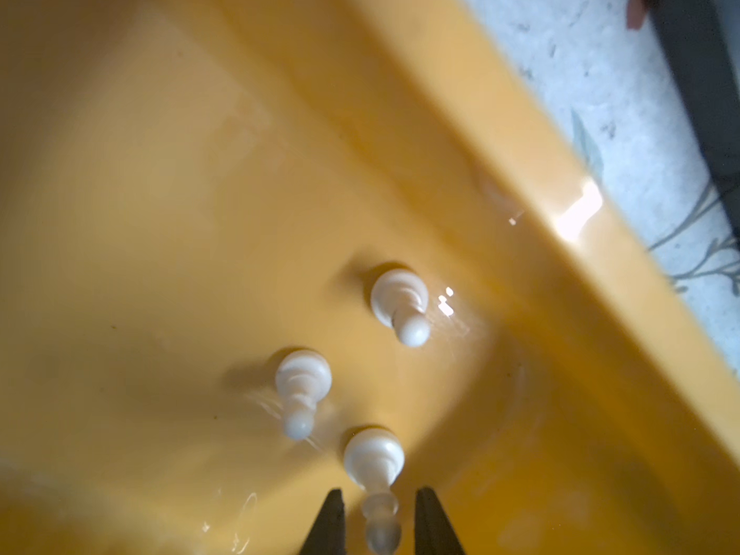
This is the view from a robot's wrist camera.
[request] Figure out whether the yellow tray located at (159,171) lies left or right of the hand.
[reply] left
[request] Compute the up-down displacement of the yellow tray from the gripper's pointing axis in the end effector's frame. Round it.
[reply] up: 8 centimetres
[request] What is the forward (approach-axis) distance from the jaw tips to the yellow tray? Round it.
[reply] approx. 3 centimetres
